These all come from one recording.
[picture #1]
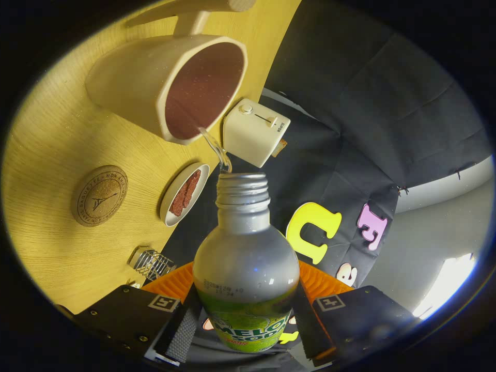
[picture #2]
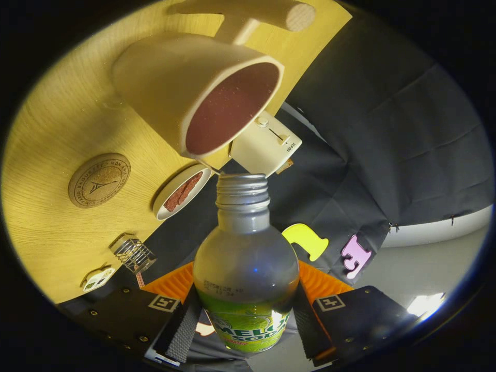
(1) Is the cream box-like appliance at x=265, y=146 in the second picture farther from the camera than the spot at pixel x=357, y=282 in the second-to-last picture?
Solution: no
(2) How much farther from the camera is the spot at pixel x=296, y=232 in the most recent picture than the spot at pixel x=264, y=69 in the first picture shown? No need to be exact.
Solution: 393 mm
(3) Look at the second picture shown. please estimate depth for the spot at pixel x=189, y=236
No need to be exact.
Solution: 660 mm
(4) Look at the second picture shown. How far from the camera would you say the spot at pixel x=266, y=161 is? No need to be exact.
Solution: 418 mm
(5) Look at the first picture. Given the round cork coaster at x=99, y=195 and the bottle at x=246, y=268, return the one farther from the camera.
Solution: the round cork coaster
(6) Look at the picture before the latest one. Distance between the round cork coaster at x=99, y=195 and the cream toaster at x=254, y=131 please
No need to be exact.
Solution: 350 mm
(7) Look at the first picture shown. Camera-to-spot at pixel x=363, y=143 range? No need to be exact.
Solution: 883 mm
